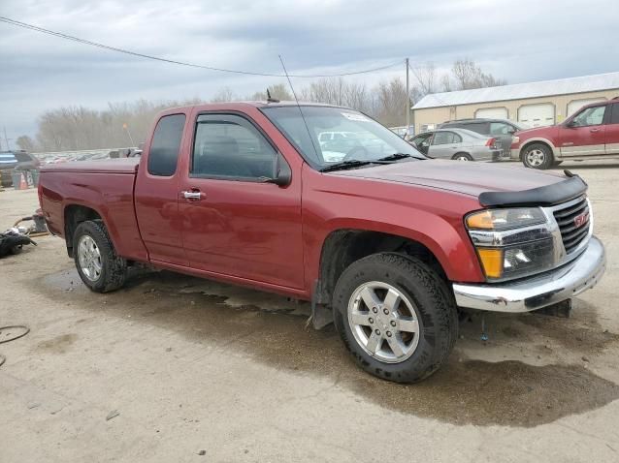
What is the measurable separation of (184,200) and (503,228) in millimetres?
2568

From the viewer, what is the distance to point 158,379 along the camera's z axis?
3.61 meters

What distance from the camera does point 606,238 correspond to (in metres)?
6.46

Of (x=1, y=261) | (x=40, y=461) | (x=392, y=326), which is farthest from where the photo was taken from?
(x=1, y=261)

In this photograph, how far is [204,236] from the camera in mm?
4316

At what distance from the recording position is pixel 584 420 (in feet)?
9.34

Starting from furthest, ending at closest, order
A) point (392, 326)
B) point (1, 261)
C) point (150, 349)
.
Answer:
point (1, 261)
point (150, 349)
point (392, 326)

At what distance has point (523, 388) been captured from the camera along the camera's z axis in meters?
3.22

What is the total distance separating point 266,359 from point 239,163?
151 cm

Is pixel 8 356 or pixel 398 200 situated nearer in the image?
pixel 398 200

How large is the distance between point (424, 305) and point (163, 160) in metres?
2.74

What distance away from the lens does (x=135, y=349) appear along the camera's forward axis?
4.15m

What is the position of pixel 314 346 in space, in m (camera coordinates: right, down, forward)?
(0.04, 0.88, 4.03)

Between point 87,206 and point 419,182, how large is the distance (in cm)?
376

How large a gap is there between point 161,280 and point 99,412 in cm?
302

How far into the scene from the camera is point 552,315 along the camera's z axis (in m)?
3.56

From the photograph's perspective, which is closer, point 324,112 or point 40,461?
point 40,461

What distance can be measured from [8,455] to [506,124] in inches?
722

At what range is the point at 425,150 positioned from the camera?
5.42 metres

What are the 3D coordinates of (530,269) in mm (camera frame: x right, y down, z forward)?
(1259, 219, 3016)

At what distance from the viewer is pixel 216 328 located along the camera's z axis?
4.48 meters

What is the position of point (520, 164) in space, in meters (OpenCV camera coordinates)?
(6.83, -2.18, 17.11)

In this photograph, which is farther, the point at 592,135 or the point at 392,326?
the point at 592,135
